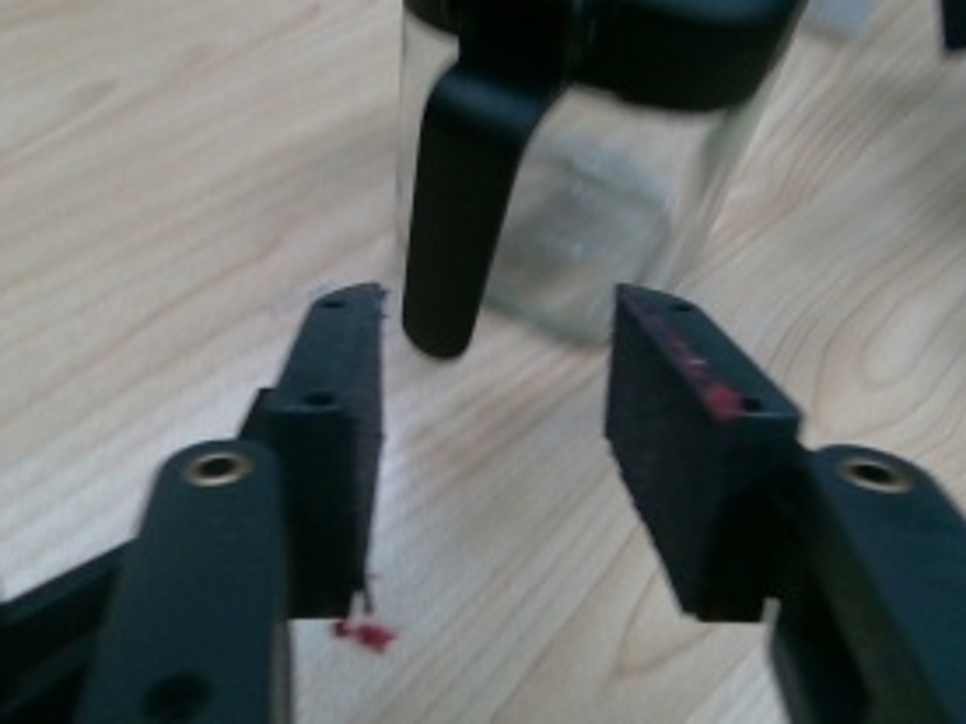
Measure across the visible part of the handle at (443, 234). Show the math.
Physical size ≈ 5.7 cm
Edge pixels: (407, 334), (507, 62)
Size in the image = sqrt((507 - 407)^2 + (334 - 62)^2) = 290 px
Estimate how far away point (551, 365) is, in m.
0.180
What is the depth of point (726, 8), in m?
0.122
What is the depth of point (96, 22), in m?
0.268
